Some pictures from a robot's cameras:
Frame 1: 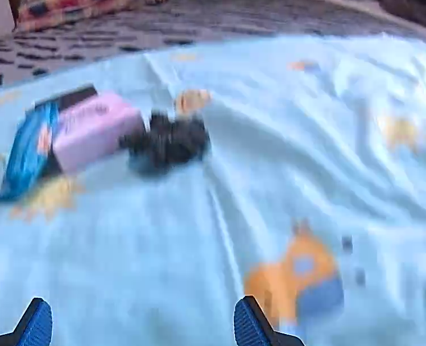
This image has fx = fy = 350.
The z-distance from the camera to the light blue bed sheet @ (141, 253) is 170mm.
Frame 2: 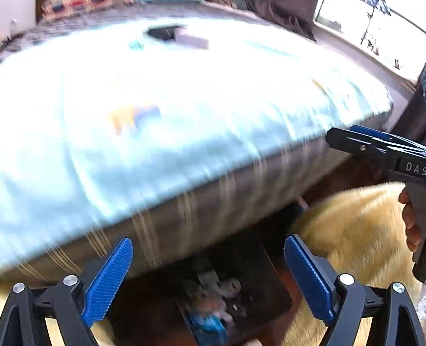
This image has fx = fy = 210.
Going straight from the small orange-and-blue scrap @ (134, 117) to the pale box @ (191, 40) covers 227mm.
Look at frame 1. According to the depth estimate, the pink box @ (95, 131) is 255mm from the camera.
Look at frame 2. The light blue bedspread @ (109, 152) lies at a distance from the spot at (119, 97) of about 66mm.
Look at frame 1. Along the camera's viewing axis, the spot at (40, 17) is 1309mm out.
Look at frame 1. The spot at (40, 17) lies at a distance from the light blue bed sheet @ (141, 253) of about 1528mm.
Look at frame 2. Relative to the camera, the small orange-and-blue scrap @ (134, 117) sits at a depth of 152mm.
